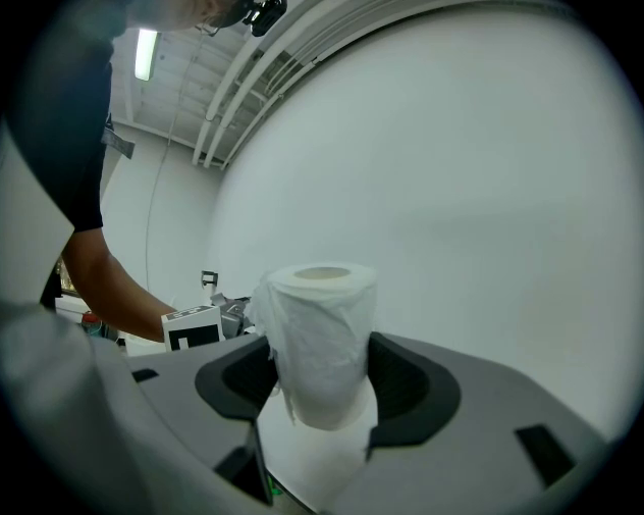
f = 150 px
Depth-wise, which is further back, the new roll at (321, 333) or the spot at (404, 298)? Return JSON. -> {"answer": "spot at (404, 298)"}
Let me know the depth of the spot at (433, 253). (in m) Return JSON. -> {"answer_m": 0.217}
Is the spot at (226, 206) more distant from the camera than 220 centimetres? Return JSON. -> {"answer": false}
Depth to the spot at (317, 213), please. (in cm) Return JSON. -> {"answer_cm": 41.0}
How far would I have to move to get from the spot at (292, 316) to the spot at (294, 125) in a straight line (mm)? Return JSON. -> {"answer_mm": 919}
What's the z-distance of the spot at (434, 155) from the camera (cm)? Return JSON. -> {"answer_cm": 22.5}
